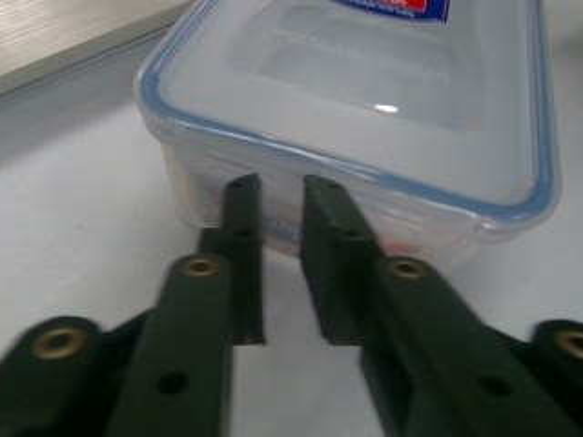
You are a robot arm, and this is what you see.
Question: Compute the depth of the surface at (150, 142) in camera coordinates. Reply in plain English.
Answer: The camera sees the surface at (150, 142) at a depth of 18.7 cm.

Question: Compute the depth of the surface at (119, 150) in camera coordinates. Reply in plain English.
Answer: The camera sees the surface at (119, 150) at a depth of 18.2 cm.

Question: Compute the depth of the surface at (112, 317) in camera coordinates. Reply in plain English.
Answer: The camera sees the surface at (112, 317) at a depth of 13.9 cm.

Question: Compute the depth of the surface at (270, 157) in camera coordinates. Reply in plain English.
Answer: The camera sees the surface at (270, 157) at a depth of 10.4 cm.

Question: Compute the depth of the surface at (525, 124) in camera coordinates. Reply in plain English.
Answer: The camera sees the surface at (525, 124) at a depth of 12.8 cm.

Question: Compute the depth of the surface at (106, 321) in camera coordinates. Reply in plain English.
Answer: The camera sees the surface at (106, 321) at a depth of 13.8 cm.

